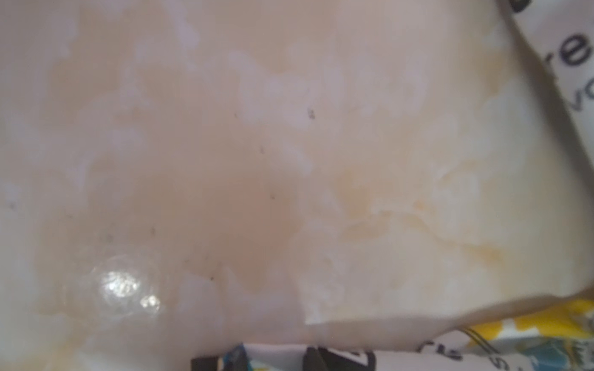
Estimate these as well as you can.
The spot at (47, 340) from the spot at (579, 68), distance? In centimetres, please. 17.8
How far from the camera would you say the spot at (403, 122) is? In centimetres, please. 9.5
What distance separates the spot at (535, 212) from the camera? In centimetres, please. 10.9
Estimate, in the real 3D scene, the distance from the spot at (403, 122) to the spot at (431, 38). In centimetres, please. 2.4
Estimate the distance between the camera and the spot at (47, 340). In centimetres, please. 8.1
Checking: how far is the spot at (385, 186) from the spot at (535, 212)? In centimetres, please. 5.9
